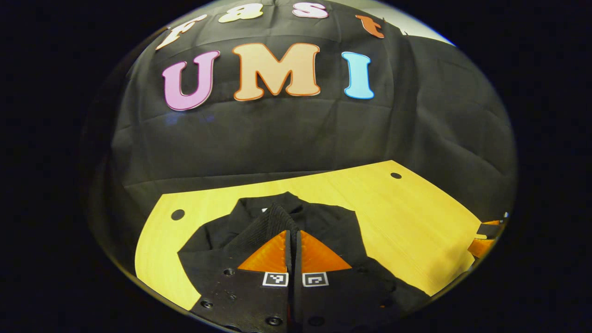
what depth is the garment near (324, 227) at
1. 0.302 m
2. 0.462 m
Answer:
1. 0.302 m
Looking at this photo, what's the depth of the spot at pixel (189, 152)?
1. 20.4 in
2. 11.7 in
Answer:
1. 20.4 in
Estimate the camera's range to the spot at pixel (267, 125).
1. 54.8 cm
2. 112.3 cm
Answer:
1. 54.8 cm
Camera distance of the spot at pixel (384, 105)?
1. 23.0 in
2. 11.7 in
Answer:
1. 23.0 in
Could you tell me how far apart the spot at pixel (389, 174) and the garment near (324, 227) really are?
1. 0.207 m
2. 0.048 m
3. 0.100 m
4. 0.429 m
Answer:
4. 0.429 m
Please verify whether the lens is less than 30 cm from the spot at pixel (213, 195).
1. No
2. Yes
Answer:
1. No
